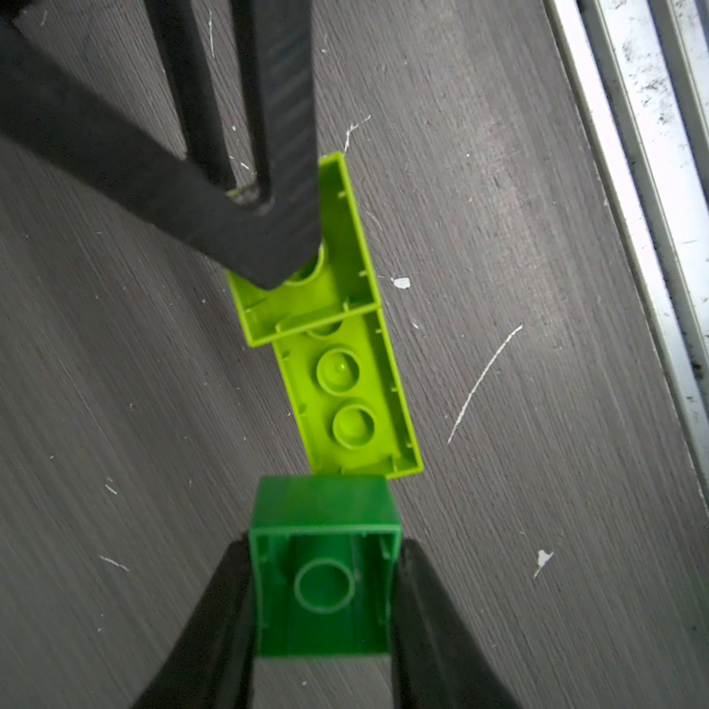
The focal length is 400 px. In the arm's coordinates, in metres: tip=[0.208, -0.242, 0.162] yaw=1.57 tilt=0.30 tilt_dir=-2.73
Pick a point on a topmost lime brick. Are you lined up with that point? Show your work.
Topmost lime brick: at (331, 291)
Spot straight below the gripper: (316, 565)
Error right in the picture ≈ 0.002 m
Error up in the picture ≈ 0.060 m
Picture right, in the arm's axes = (cos(yaw), sin(yaw)) = (cos(1.57), sin(1.57)) = (0.001, 1.000)
Picture up, in the arm's axes = (-sin(yaw), cos(yaw)) = (-1.000, 0.001)
Move = error right * picture right + error up * picture up = 0.002 * (0.001, 1.000) + 0.060 * (-1.000, 0.001) = (-0.060, 0.002) m
Goal = tip + move = (0.208, -0.242) + (-0.060, 0.002) = (0.148, -0.240) m
Distance to move = sqrt((-0.060)^2 + 0.002^2) = 0.060 m
Lined up (within 0.02 m)? 0.060 >= 0.02, so no
